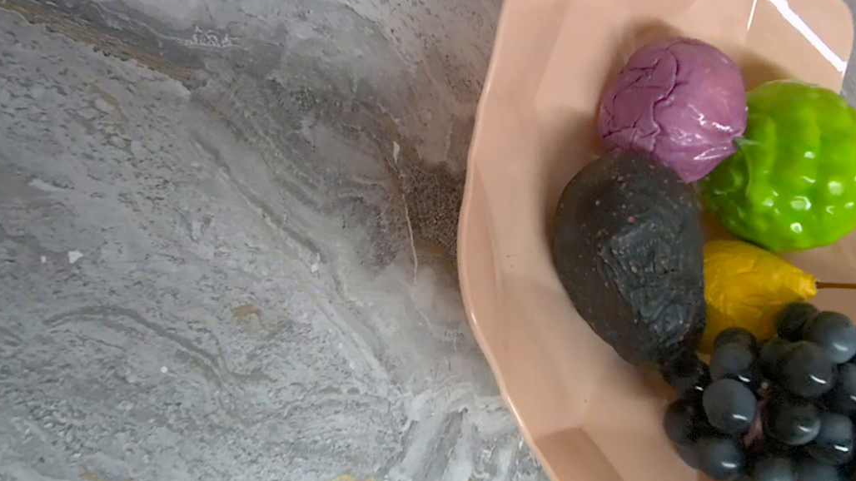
width of the avocado at [629, 237] (centimetres)? Round it.
I'd estimate 6 centimetres.
What's the z-distance of the peach fruit bowl at [585, 8] from the camera (centimetres)? Round it.
It's 22 centimetres away.
What is the Euclidean distance between the yellow fruit at [752, 282] and the bumpy green fruit at [790, 192] (centimetres)? Round it.
About 4 centimetres, straight-line.
